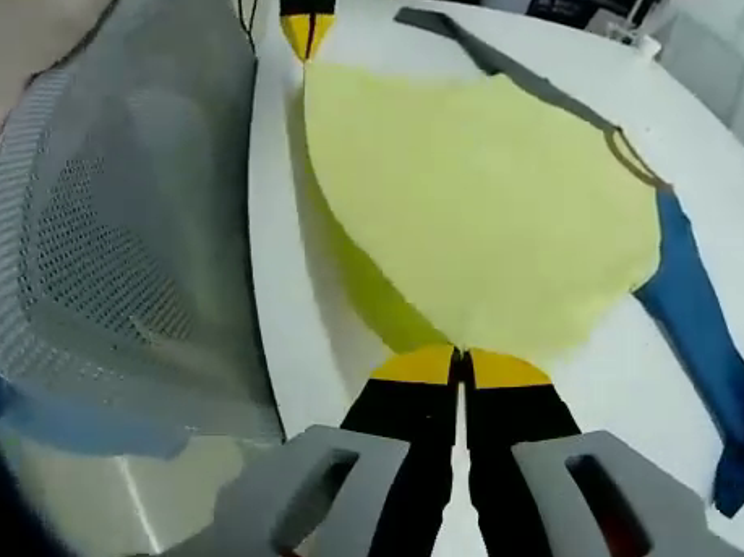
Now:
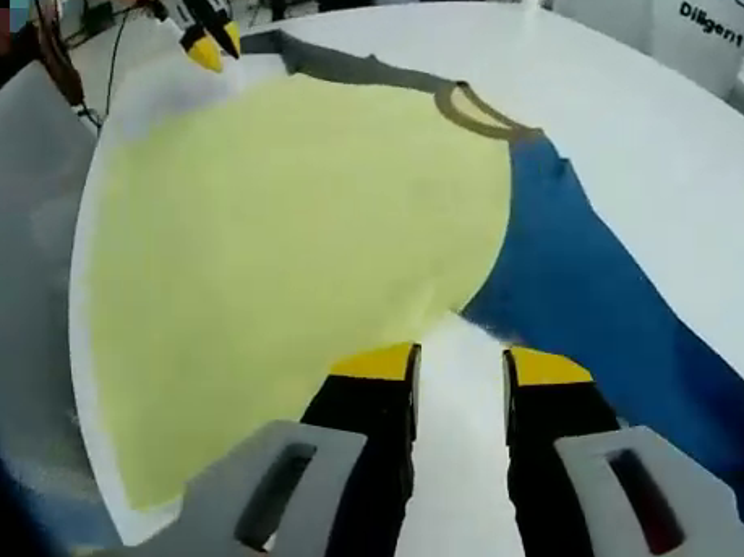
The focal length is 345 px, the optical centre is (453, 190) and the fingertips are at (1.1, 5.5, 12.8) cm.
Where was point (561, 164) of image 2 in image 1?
[684, 221]
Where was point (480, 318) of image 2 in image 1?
[643, 306]
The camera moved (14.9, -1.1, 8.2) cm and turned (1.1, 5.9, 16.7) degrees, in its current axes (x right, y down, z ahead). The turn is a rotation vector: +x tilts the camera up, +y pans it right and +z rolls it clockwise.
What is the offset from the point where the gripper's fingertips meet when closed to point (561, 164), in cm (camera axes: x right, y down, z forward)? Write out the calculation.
Same point in image 1: (684, 221)
Lens distortion: too large to triangulate
Depth ≈ 31.0 cm
Right of the camera ≈ 10.1 cm
Down from the camera ≈ -2.4 cm
Offset = (right, down, depth) − fingertips = (10.1, -2.4, 31.0) − (1.1, 5.5, 12.8) = (9.0, -7.9, 18.2) cm
Between the fingers? no
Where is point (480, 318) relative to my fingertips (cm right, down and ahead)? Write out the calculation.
Same point in image 1: (643, 306)
Lens distortion: too large to triangulate
Depth ≈ 19.1 cm
Right of the camera ≈ 1.6 cm
Down from the camera ≈ 7.5 cm
Offset = (right, down, depth) − fingertips = (1.6, 7.5, 19.1) − (1.1, 5.5, 12.8) = (0.5, 2.0, 6.3) cm
Between the fingers? no
